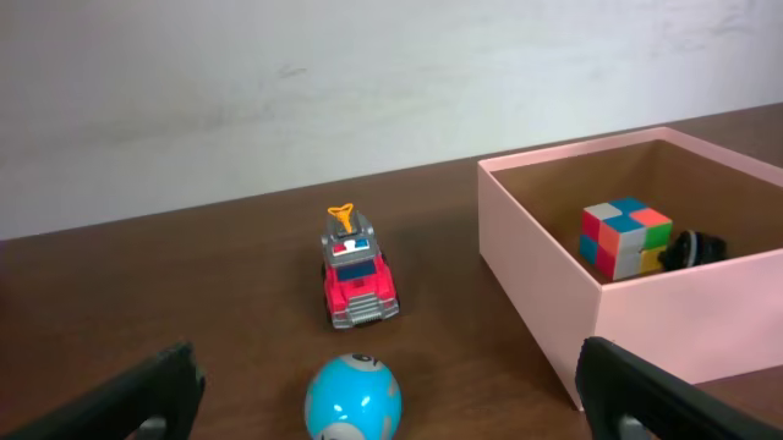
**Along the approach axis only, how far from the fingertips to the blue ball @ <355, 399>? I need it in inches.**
approximately 3 inches

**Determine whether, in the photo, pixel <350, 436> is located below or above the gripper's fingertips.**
below

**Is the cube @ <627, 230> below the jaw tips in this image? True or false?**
false

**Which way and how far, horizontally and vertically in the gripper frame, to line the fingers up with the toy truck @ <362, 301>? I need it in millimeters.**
left: 24 millimeters, then down: 131 millimeters

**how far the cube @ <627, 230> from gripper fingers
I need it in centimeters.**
approximately 31 centimeters

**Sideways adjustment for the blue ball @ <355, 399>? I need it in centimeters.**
left: 2 centimeters

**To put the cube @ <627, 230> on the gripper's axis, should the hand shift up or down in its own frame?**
down

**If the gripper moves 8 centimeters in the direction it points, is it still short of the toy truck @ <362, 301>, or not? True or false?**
true

